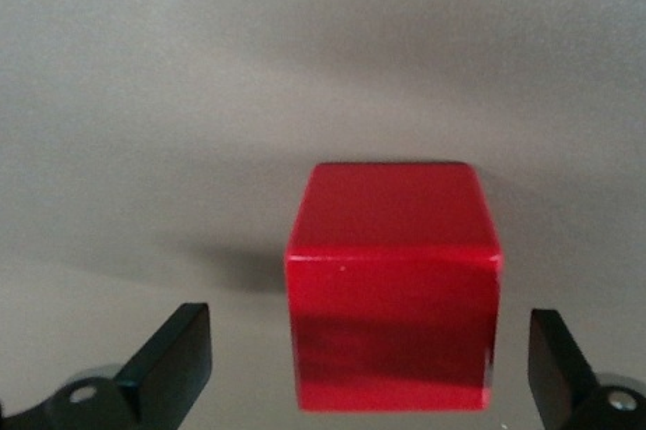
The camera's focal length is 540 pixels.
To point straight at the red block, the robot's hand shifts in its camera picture up.
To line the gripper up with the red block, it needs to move 0.3 inches right.
